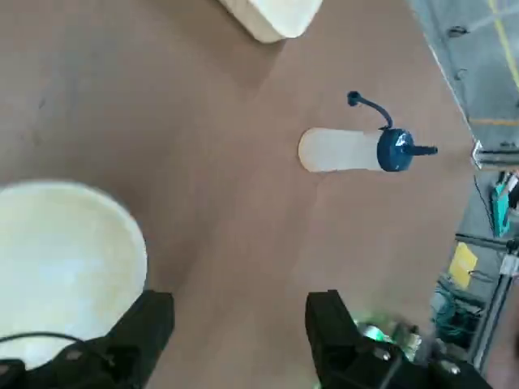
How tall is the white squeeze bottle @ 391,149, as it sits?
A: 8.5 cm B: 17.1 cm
B

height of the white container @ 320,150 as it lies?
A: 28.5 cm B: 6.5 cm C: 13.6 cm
C

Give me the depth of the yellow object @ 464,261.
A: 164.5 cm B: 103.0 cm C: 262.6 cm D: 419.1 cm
C

